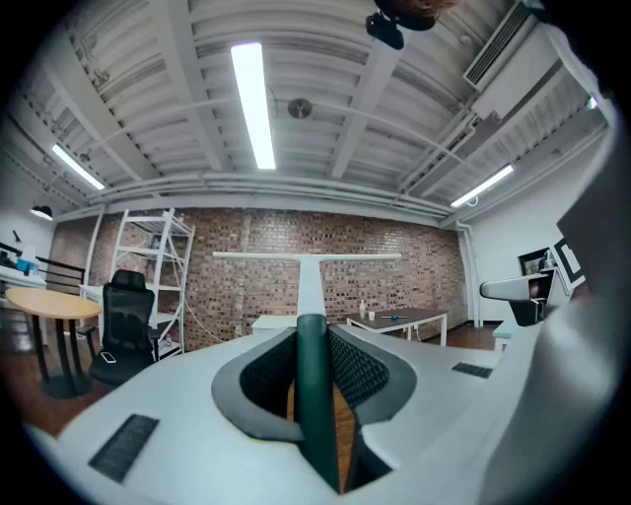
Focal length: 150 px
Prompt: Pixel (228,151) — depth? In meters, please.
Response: ~1.79 meters

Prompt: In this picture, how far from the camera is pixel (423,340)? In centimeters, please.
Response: ~213 centimeters

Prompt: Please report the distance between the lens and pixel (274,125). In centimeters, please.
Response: ~151 centimeters

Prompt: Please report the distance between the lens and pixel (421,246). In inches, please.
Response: ~106 inches

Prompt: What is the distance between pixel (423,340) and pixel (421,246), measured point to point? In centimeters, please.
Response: ~185 centimeters

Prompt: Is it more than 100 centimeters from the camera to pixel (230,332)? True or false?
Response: true

